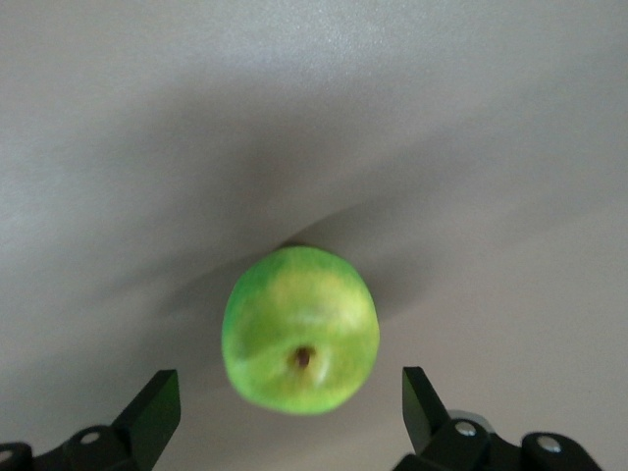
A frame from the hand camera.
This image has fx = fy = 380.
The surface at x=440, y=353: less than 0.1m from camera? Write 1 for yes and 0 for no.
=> 0
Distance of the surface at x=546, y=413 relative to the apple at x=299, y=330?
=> 0.23m
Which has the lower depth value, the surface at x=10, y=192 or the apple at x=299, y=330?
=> the apple at x=299, y=330
